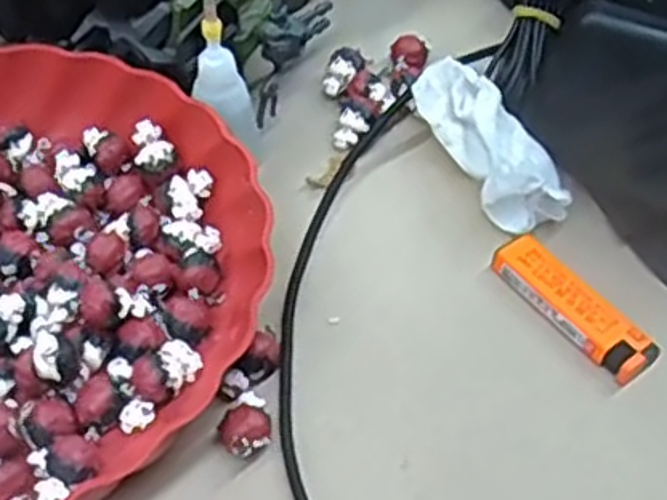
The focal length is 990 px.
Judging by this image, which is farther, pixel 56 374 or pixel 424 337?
pixel 424 337

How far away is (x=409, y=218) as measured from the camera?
18.67 inches

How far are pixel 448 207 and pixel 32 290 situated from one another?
0.642 feet

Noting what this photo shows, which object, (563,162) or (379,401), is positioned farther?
(563,162)

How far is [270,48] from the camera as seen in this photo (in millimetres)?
490

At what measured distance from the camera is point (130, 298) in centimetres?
41.3

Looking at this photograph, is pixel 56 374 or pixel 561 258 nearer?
pixel 56 374

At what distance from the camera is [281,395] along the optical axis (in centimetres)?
40.8

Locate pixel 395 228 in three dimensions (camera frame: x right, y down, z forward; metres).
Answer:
(0.030, -0.010, 0.470)

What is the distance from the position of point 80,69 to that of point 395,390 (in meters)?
0.217

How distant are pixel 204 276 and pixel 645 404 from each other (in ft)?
0.640

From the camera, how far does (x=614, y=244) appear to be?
1.514 ft

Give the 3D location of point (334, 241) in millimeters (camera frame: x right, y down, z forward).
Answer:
(1, -4, 461)

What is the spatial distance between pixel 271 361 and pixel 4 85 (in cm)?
20.1

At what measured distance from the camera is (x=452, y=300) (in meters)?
0.446

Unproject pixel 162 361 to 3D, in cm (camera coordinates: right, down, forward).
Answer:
(-6.9, 4.5, 40.2)

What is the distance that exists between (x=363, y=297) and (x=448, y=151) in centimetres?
9.5

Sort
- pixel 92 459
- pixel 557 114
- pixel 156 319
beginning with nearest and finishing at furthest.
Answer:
pixel 92 459
pixel 156 319
pixel 557 114

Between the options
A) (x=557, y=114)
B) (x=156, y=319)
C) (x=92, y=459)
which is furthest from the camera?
(x=557, y=114)

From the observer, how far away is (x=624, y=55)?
1.447ft

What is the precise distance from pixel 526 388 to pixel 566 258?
74mm

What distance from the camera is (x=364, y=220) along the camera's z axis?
0.472 m

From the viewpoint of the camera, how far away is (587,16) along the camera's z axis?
450 millimetres
